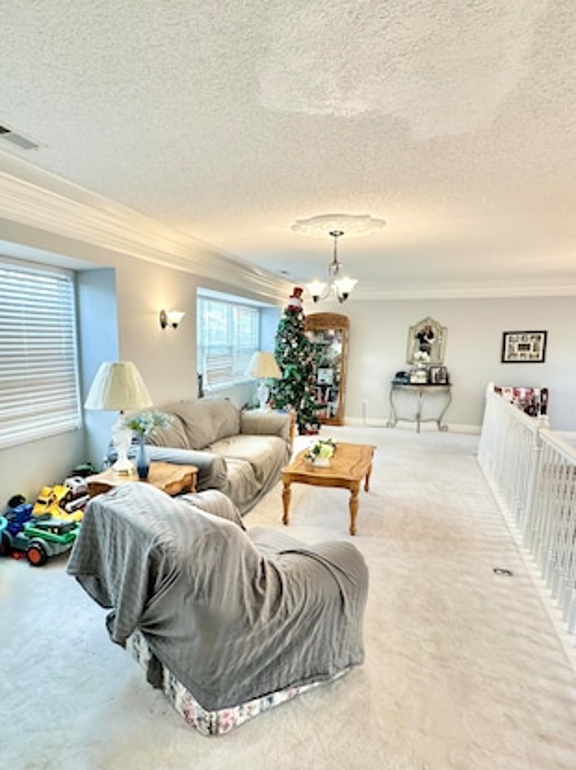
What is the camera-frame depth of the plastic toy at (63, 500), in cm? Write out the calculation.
Edge pixels: (33, 504), (85, 503)
Physical size across the view: about 39.0 cm
Apparent size = sqrt((85 - 33)^2 + (504 - 503)^2) = 52 px
Focal length: about 480 px
Depth = focal length * physical size / apparent size = 480 * 39.0 / 52 = 360.0 cm
